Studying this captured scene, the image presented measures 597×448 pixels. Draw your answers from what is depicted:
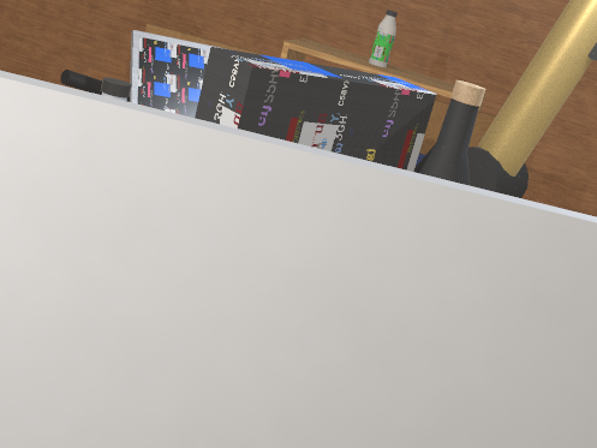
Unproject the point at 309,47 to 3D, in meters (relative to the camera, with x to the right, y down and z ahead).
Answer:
(0.030, -0.487, 2.483)

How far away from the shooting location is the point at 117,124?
1.970 ft

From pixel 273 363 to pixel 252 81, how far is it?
0.21m

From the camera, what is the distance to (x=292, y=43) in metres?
2.47

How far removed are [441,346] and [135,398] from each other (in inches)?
8.91

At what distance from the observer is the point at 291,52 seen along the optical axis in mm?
2514

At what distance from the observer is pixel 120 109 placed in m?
0.60

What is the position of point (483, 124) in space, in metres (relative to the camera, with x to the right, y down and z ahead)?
(0.435, -0.236, 2.085)

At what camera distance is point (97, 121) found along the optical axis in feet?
1.97

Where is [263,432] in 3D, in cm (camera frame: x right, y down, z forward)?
(-2.6, 15.7, 67.7)

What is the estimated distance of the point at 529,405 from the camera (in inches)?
26.87

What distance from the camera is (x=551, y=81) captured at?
125.3cm

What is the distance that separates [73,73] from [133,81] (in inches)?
3.61

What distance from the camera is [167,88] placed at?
4.311 ft

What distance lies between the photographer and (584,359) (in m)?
0.67

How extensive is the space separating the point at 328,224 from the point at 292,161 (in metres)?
0.05
